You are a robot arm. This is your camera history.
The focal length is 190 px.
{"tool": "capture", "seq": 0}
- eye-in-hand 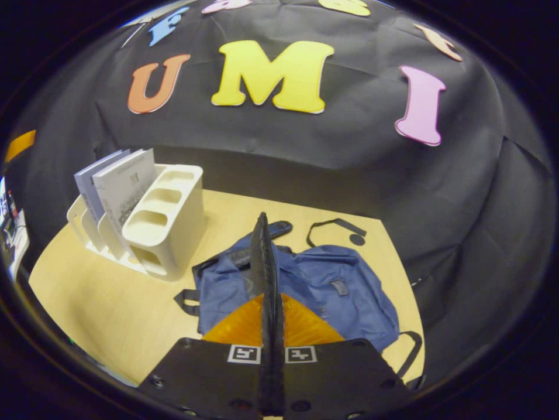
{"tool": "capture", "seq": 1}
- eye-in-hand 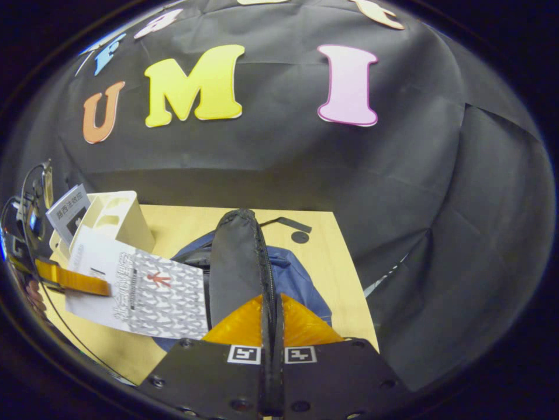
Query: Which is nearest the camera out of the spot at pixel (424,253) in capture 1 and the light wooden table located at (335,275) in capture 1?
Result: light wooden table located at (335,275) in capture 1
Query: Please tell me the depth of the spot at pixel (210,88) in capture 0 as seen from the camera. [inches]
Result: 20.4
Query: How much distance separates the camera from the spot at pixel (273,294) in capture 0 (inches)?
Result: 4.8
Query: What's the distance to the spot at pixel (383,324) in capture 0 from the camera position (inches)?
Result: 11.2
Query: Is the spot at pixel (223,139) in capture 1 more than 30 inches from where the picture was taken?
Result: No.
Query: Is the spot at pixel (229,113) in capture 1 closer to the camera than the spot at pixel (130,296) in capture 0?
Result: No.
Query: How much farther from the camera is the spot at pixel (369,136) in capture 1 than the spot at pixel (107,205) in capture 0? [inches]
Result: 9.2
